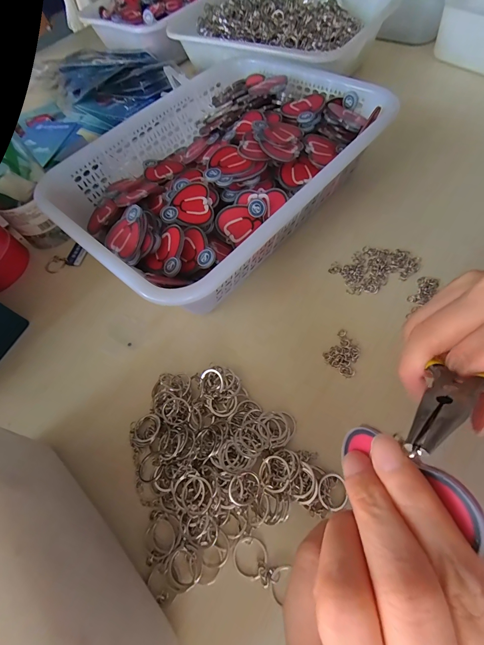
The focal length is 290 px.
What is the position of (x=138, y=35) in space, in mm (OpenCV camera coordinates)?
(-186, -516, 528)

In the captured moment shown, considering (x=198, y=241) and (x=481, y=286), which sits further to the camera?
(x=198, y=241)

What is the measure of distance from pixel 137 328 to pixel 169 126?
11.21 inches

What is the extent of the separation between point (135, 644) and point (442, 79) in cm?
74.4

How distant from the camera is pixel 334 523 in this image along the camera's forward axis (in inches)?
4.14

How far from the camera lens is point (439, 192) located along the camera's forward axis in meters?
0.615

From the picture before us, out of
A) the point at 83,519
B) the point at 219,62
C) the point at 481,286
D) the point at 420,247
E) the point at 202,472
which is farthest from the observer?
the point at 420,247

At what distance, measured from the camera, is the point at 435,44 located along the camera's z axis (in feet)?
1.644

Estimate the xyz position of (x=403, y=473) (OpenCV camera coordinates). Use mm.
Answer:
(54, 51, 98)

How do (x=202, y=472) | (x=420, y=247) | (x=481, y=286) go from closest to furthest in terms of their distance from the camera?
(x=481, y=286) < (x=202, y=472) < (x=420, y=247)

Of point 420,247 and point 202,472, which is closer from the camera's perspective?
point 202,472

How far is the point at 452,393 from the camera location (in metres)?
0.127

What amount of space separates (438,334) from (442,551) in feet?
0.340

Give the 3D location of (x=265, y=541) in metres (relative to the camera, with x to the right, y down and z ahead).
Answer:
(0.017, 0.161, 0.216)

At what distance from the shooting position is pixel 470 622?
77 mm

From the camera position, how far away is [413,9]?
18.60 inches

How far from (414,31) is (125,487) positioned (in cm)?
79.8

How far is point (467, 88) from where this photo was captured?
18.13 inches

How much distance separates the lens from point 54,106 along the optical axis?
579mm

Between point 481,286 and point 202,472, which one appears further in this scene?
point 202,472

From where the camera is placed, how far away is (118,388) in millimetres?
282

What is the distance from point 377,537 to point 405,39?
768mm

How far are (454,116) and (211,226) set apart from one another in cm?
49.4
